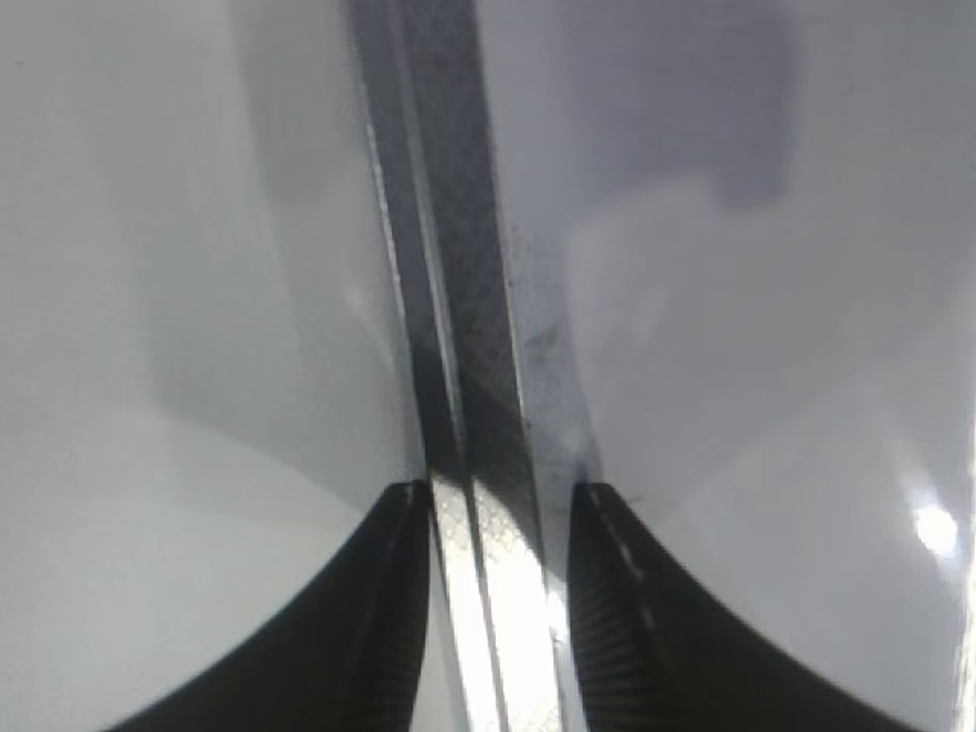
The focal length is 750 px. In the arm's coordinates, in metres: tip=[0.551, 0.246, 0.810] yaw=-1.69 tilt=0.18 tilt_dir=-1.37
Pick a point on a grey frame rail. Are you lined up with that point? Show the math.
Grey frame rail: pixel (481, 458)
Where the gripper would land: (497, 522)
Offset right in the image ~ -0.002 m
Offset up in the image ~ 0.011 m
Image right, in the arm's axes = (cos(yaw), sin(yaw)) = (cos(-1.69), sin(-1.69)) = (-0.119, -0.993)
Image up, in the arm's axes = (-sin(yaw), cos(yaw)) = (0.993, -0.119)
Move = offset right * image right + offset up * image up = -0.002 * (-0.119, -0.993) + 0.011 * (0.993, -0.119) = (0.011, 0.001) m
Goal = tip + move = (0.551, 0.246) + (0.011, 0.001) = (0.562, 0.247) m
Length of the move = sqrt(0.011**2 + 0.001**2) = 0.011 m
Lined up (within 0.02 m)? 0.011 < 0.02, so yes
